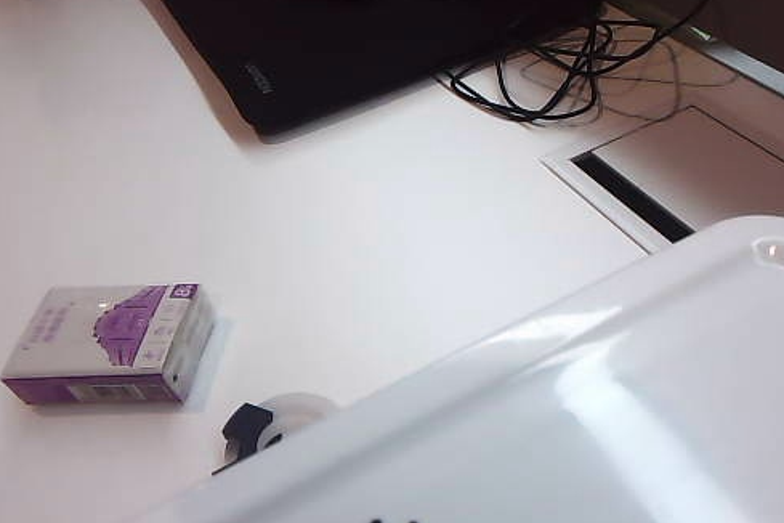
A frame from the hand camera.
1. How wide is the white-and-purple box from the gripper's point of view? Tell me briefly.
Looks like 5.6 cm.
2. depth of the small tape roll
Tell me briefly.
It's about 31.4 cm away.
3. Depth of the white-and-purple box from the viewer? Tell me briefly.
Looks like 32.8 cm.
